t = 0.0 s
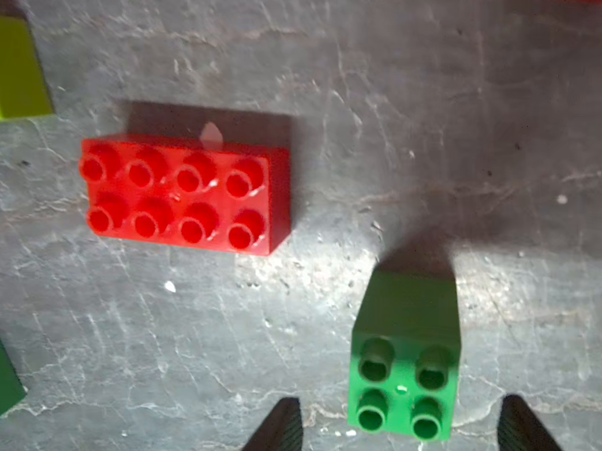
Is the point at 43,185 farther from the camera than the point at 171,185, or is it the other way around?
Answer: the point at 43,185
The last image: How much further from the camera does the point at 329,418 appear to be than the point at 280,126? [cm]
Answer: 3.2cm
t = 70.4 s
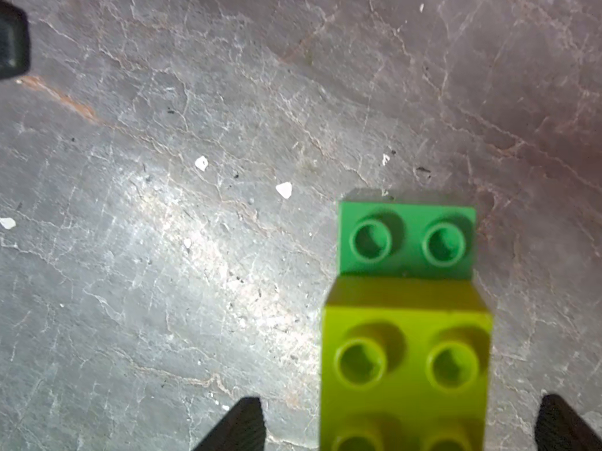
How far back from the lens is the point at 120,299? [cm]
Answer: 26.2cm
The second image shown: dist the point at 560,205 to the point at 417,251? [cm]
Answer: 16.6cm
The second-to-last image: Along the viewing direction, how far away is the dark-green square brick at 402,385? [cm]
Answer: 11.3cm
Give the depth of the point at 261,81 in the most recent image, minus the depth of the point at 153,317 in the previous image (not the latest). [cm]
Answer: 3.7cm
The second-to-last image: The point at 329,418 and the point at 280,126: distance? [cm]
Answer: 11.7cm
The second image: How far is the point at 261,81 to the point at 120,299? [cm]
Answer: 14.4cm
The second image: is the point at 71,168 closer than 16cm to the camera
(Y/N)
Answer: N
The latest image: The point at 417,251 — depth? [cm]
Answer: 8.4cm
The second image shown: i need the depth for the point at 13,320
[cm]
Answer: 27.8cm
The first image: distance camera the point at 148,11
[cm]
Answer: 14.6cm
